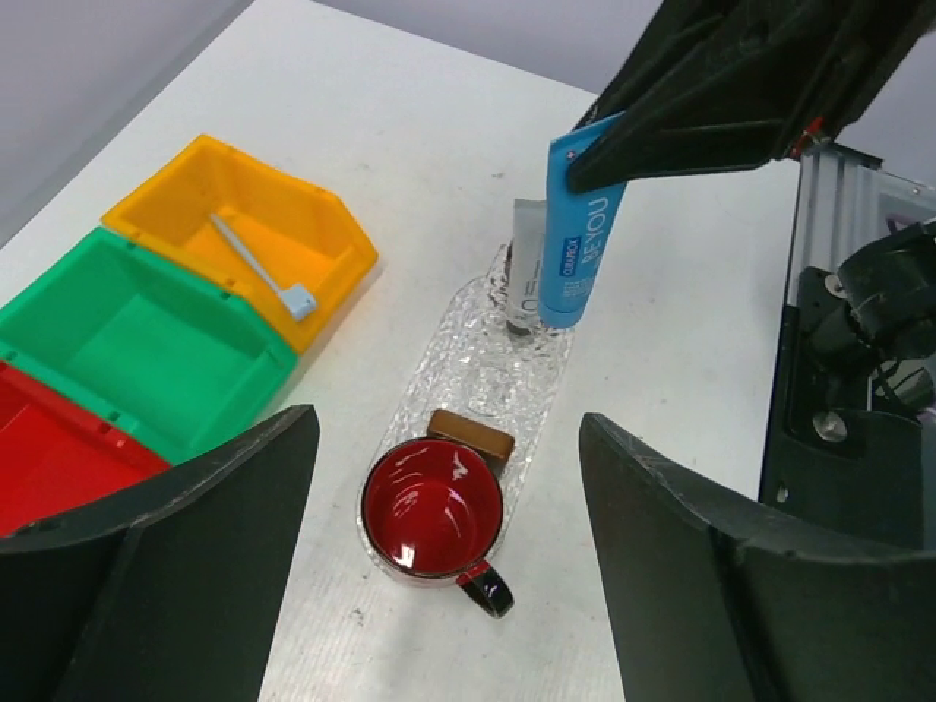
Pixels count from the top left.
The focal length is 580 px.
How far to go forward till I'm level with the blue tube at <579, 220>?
123 mm
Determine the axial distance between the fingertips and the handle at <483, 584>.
32 mm
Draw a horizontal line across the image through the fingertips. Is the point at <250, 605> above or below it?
below
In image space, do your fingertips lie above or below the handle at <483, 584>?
above
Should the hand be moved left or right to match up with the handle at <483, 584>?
right
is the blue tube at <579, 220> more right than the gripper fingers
yes
